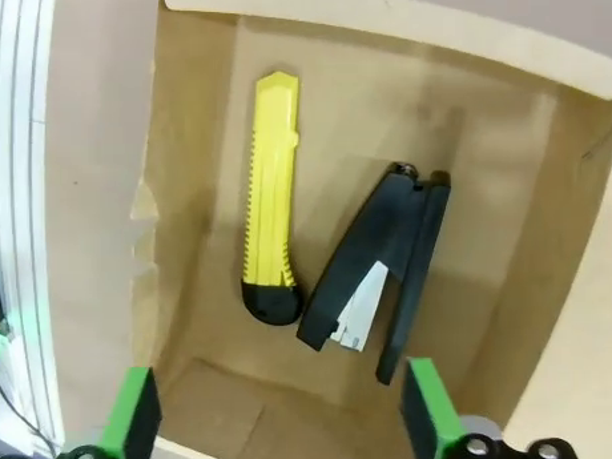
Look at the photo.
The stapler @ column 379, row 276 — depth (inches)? 10.1 inches.
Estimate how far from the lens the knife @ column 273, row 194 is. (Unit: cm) It's roughly 26.2 centimetres from the lens.
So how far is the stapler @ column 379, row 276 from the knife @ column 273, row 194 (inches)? Approximately 2.9 inches.
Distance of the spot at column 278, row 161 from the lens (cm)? Estimated at 25.6 centimetres.
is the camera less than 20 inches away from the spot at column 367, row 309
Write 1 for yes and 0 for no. 1
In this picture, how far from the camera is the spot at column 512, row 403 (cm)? 19.6 centimetres or so.
